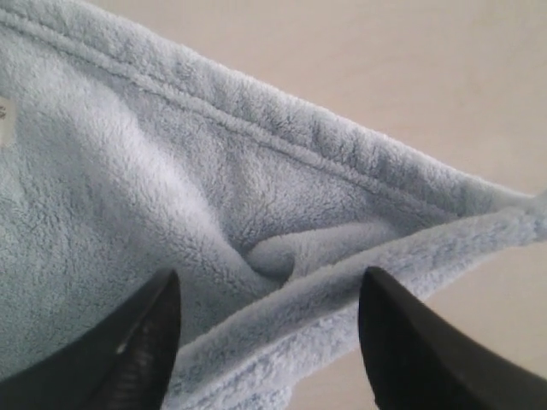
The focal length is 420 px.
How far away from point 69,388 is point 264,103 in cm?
11.6

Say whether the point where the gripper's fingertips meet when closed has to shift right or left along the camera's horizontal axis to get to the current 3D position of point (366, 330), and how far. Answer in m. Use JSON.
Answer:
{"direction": "right", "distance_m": 0.025}

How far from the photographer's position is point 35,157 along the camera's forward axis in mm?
165

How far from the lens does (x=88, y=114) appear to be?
0.161 m

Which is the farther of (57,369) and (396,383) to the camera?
(396,383)

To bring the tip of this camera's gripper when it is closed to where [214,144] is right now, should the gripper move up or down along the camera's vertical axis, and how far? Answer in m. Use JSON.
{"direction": "up", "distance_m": 0.049}

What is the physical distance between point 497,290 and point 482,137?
0.062 metres

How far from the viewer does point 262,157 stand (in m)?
0.162

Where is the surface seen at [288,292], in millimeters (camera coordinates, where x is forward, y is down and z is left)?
(140, 35, -6)

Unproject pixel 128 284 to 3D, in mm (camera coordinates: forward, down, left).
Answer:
(163, 37, 55)

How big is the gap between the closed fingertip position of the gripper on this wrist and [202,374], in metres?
0.039

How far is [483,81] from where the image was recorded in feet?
0.556

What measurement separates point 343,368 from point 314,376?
0.012m

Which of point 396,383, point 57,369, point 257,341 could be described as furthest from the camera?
point 257,341

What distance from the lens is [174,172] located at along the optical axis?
163mm

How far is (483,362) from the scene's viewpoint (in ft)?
0.239

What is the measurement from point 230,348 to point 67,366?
2.85 inches

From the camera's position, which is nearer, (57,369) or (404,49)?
(57,369)

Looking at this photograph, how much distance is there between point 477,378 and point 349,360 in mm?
107

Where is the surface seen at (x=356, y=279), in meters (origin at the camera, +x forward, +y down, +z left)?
(0.133, 0.029, -0.027)

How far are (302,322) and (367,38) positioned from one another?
4.41 inches

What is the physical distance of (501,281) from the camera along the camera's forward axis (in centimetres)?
17.2

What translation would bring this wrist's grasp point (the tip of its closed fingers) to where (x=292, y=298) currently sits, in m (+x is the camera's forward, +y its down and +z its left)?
(0.017, 0.004, -0.007)

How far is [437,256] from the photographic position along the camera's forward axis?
0.135m

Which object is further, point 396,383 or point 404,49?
point 404,49

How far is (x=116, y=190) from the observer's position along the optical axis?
0.518 feet

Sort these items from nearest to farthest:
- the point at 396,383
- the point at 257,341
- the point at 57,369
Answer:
the point at 57,369 < the point at 396,383 < the point at 257,341
